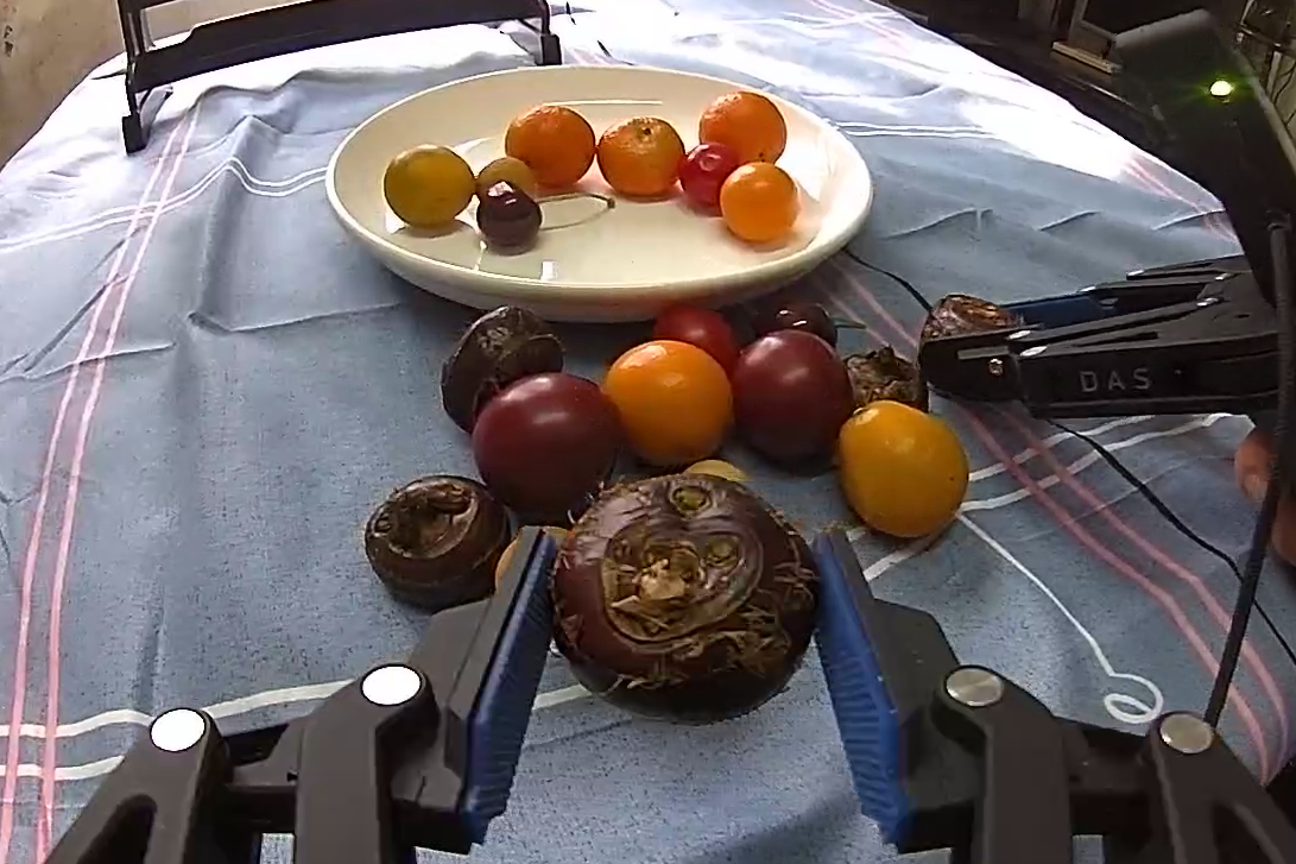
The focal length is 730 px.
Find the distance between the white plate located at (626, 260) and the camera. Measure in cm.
The camera is 30.5 centimetres from the white plate located at (626, 260).

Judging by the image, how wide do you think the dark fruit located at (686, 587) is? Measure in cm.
My estimate is 4.0 centimetres.

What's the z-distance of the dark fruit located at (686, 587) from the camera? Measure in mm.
Around 102 millimetres.

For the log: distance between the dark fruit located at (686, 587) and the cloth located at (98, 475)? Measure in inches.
Approximately 8.6 inches.

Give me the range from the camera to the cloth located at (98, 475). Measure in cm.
Depth: 19.0 centimetres.

